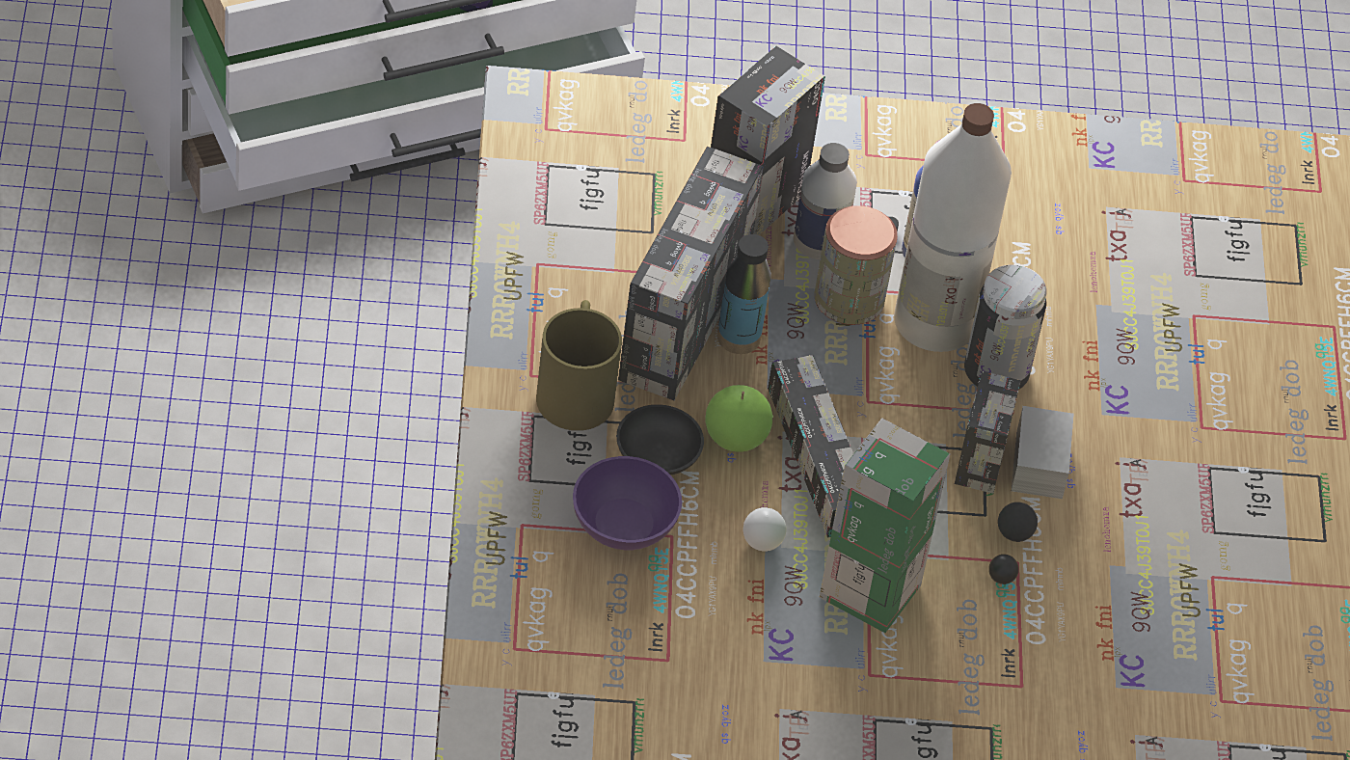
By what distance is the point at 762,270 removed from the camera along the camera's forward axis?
430.4 cm

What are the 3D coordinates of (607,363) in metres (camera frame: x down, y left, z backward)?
(-0.017, 0.067, -4.236)

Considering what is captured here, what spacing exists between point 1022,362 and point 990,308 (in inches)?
3.21

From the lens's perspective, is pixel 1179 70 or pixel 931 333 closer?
pixel 931 333

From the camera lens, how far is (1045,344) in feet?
14.544

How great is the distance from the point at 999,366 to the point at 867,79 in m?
1.630

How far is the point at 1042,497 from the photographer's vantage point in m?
4.302

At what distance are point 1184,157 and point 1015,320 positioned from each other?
0.431m

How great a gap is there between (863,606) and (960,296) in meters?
0.374

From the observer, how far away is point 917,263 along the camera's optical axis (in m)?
4.335

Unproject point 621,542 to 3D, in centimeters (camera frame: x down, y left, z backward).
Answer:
(15.9, 5.2, -416.6)

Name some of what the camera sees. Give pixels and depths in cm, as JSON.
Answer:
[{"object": "bottle", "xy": [953, 234], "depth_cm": 427.6}, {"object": "jar", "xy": [1007, 324], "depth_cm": 429.4}]

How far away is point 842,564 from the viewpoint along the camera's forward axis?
162.91 inches

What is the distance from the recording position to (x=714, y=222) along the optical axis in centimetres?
429.6

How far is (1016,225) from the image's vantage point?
453.8 cm

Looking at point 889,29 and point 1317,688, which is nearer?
point 1317,688

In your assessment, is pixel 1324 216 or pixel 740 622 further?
pixel 1324 216

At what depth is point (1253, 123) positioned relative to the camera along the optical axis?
19.468 feet
